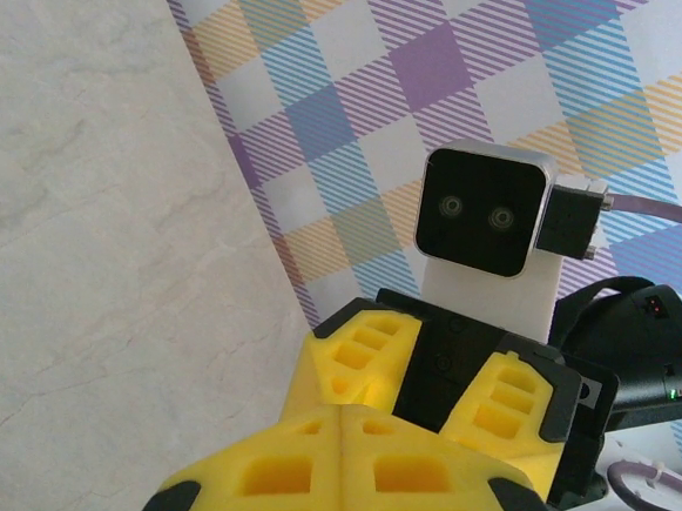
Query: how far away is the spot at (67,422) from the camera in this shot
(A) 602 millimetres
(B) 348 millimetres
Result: B
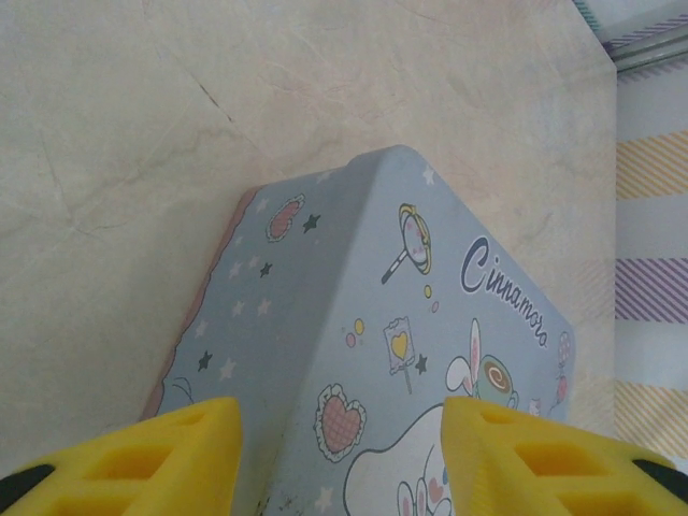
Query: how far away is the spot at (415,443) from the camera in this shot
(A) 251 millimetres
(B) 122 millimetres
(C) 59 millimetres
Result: B
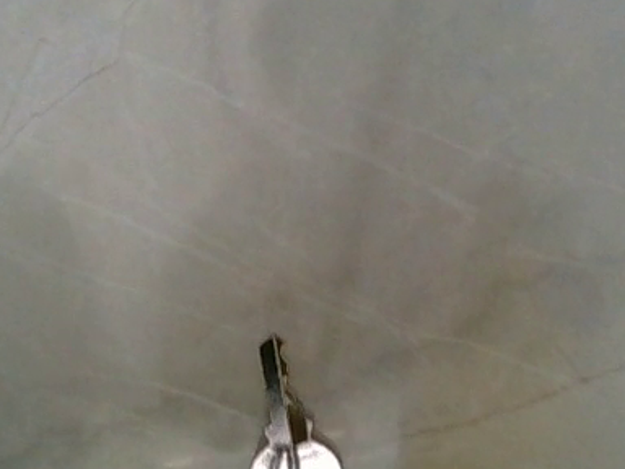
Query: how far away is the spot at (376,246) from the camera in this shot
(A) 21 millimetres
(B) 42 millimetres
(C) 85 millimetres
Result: C
